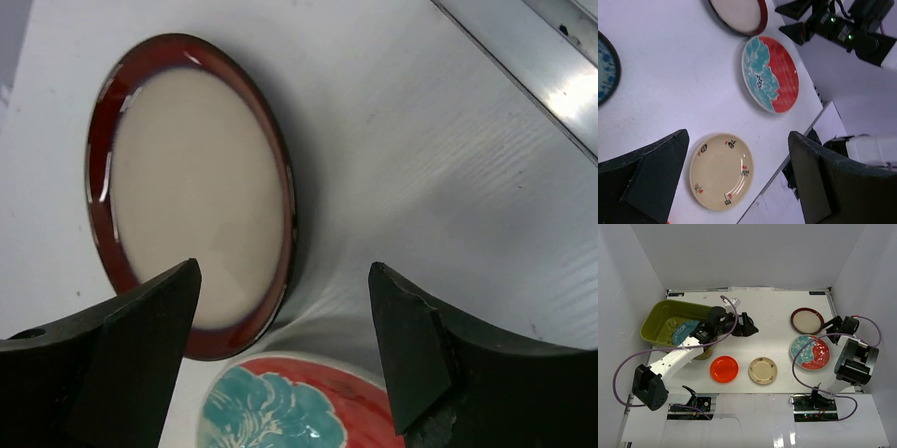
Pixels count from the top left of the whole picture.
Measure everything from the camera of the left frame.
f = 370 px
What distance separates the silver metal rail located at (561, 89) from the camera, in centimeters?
around 13 centimeters

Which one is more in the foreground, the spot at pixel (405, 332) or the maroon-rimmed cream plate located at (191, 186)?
the spot at pixel (405, 332)

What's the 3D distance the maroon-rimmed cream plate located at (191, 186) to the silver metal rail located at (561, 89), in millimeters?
around 206 millimeters

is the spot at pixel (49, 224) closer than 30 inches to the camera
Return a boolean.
true

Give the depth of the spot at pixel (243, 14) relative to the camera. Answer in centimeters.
around 20 centimeters

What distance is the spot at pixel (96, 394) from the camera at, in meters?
around 0.08 meters

